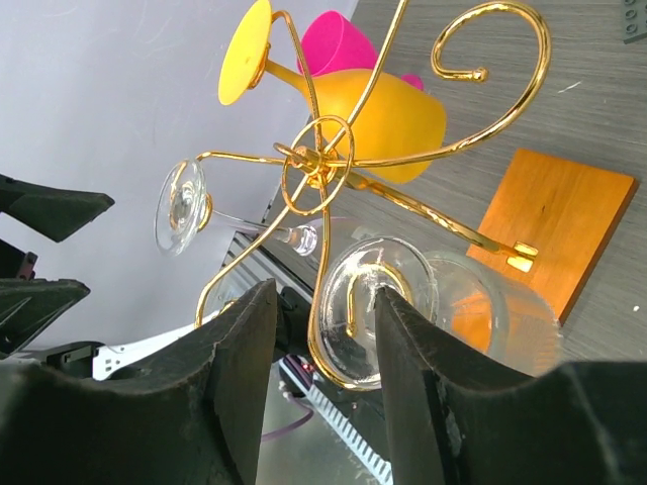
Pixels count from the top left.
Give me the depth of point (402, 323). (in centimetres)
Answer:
10.5 cm
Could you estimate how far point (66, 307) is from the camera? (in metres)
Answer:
0.322 m
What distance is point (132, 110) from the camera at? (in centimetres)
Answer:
69.4 cm
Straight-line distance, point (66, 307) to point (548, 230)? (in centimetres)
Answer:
43.3 cm
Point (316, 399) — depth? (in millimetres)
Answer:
641 mm
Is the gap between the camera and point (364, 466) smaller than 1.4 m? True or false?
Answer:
True
